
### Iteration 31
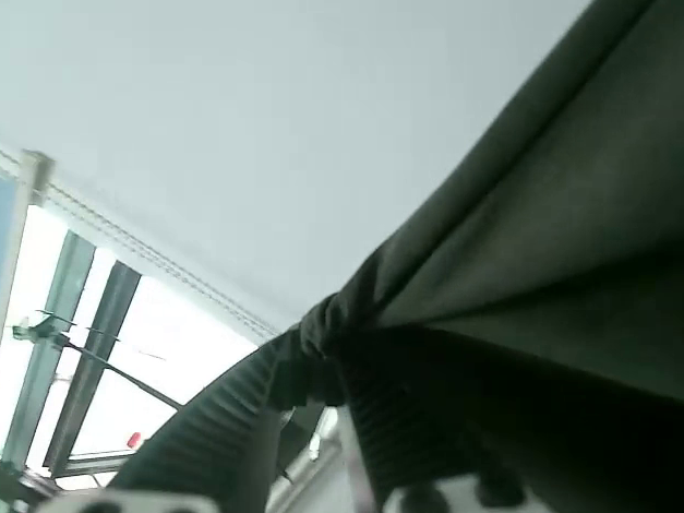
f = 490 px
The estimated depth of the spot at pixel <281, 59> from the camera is 49.4 centimeters.
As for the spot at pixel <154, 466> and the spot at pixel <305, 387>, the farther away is the spot at pixel <305, 387>.
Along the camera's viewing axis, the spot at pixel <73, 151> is 60.5 centimeters out.

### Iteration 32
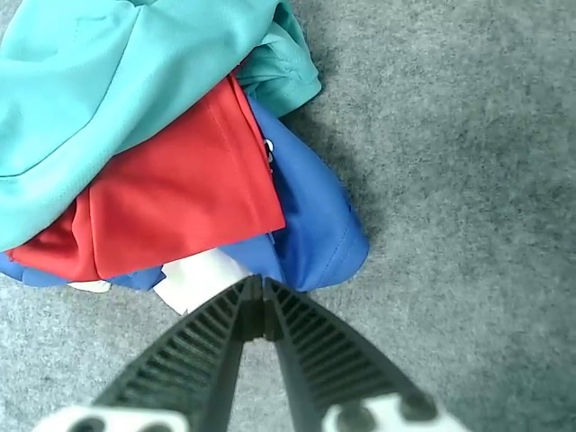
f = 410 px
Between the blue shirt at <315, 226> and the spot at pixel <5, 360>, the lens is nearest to the blue shirt at <315, 226>.
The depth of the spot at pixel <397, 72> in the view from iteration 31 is 46.8 centimeters.
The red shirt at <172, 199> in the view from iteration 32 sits 21.1 centimeters from the camera.
